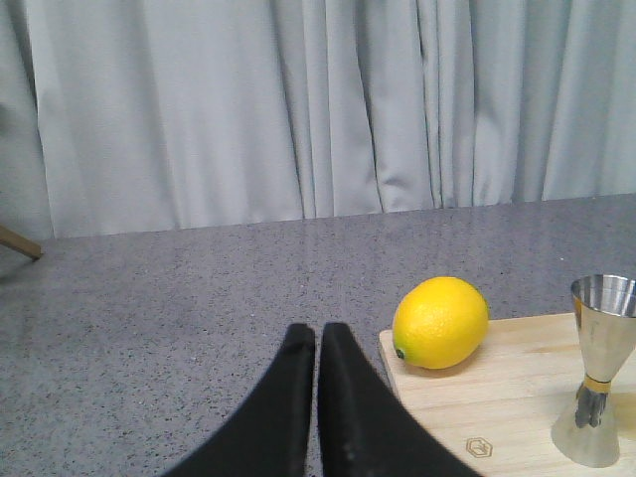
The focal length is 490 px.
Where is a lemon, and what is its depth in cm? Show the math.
Position in the image: (440, 322)
Endpoints: (394, 322), (488, 322)
Size in the image = 488 - 394 = 94 px
True size ≈ 7.5 cm
Depth = focal length · true size / size in the image = 490 · 7.5 / 94 = 39.1 cm
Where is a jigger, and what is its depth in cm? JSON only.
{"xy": [583, 432], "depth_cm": 31.9}
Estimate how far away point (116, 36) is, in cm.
63.0
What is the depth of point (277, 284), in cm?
57.8
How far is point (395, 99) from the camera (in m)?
0.694
